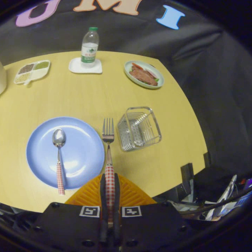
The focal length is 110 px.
Which is further off, point (89, 115) or the white coaster @ (76, 66)? Return JSON.
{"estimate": "white coaster @ (76, 66)"}
What's the depth of point (51, 59) in this frame in inches? Return JSON.
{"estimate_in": 14.8}
What is the distance between the camera and point (187, 169) in inches? Return JSON.
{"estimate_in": 13.7}
Please tell me the depth of point (46, 140) as seen from the camera. Use inches. Return JSON.
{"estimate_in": 9.8}
In this picture, how far from the camera is point (85, 60) in inches? Return JSON.
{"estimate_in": 14.3}
How far apart, point to point, are the white coaster @ (76, 66) and point (46, 140) in inches? Return JSON.
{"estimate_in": 14.5}
Checking: how far is point (22, 124) from my camera right now in inches? Return JSON.
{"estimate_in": 9.5}
Tell me the distance from the viewpoint to point (116, 46). Use inches. Return JSON.
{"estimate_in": 21.2}
